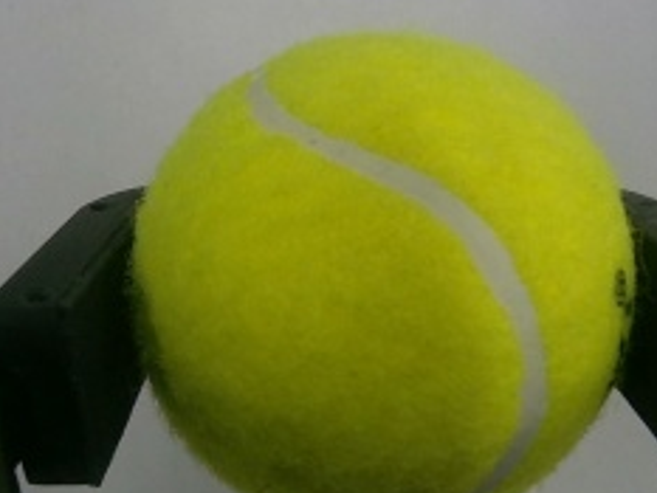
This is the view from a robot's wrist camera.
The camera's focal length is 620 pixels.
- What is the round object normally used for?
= It is normally hit back and forth with rackets in a game of tennis.
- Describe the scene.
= A fuzzy yellow-green tennis ball with a pale curved seam fills most of the view. It sits between two dark gripper fingers, one on each side. The background is plain and light grey.
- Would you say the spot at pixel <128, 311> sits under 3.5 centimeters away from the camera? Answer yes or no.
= No.
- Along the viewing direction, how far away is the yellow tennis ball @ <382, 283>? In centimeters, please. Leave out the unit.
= 6.7
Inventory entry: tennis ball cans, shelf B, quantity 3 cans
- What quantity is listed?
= 3 cans
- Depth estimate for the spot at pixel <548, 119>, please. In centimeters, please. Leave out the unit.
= 7.8
